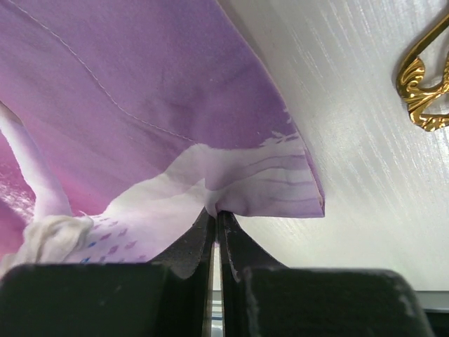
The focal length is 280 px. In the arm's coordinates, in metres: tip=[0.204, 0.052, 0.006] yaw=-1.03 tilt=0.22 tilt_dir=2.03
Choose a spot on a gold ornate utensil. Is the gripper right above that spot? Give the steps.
Gold ornate utensil: pixel (424, 92)
Going straight down, the gripper lands at: (217, 208)
Gap right in the image ≈ 0.060 m
Gap up in the image ≈ 0.086 m
Image right, in the arm's axes = (cos(yaw), sin(yaw)) = (cos(-1.03), sin(-1.03)) = (0.515, -0.857)
Image up, in the arm's axes = (-sin(yaw), cos(yaw)) = (0.857, 0.515)
Move = gap right × image right + gap up × image up = 0.060 × (0.515, -0.857) + 0.086 × (0.857, 0.515) = (0.105, -0.007) m
Goal = tip + move = (0.204, 0.052) + (0.105, -0.007) = (0.309, 0.045) m
Length of the move = √(0.105² + (-0.007)²) = 0.105 m
Lined up (within 0.02 m)? 0.105 ≥ 0.02, so no
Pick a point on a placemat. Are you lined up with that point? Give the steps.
Placemat: pixel (127, 92)
Going straight down, the gripper lands at: (217, 208)
Gap right in the image ≈ -0.029 m
Gap up in the image ≈ 0.071 m
Image right, in the arm's axes = (cos(yaw), sin(yaw)) = (cos(-1.03), sin(-1.03)) = (0.515, -0.857)
Image up, in the arm's axes = (-sin(yaw), cos(yaw)) = (0.857, 0.515)
Move = gap right × image right + gap up × image up = -0.029 × (0.515, -0.857) + 0.071 × (0.857, 0.515) = (0.046, 0.061) m
Goal = tip + move = (0.204, 0.052) + (0.046, 0.061) = (0.250, 0.113) m
Length of the move = √(0.046² + 0.061²) = 0.076 m
Lined up (within 0.02 m)? 0.076 ≥ 0.02, so no
